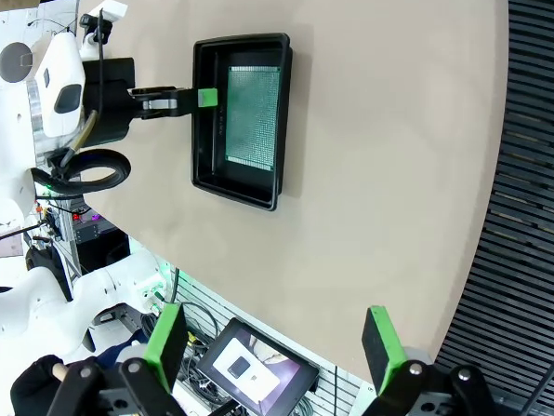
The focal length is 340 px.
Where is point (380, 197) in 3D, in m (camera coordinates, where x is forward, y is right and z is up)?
(0.307, 0.099, 0.010)

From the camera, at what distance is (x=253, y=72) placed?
0.36m

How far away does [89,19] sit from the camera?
0.26m

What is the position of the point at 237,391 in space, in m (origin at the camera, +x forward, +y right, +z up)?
(0.611, -0.080, -0.376)

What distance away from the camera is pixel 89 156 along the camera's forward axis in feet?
1.00

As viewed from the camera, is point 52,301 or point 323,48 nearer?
point 323,48

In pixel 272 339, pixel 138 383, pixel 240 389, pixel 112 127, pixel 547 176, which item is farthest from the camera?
pixel 272 339

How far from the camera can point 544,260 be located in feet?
0.66

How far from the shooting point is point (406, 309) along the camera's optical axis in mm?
314

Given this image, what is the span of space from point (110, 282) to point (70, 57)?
73.1cm

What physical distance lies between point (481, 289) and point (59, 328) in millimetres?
837

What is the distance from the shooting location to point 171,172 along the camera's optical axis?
0.52 m

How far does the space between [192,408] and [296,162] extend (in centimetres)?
100.3

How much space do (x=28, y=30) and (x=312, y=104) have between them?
11.260ft

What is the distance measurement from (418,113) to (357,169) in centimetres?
8.3

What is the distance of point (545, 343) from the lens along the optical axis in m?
0.20

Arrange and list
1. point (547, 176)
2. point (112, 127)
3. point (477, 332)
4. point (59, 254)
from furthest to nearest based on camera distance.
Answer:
point (59, 254) > point (112, 127) > point (477, 332) > point (547, 176)

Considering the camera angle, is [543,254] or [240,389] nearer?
[543,254]

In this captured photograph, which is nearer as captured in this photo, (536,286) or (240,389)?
(536,286)

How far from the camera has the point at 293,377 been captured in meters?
0.61

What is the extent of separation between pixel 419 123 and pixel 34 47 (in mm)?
2160

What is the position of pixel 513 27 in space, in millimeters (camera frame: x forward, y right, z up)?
(178, 178, 137)

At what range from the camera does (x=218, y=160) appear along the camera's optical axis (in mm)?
424
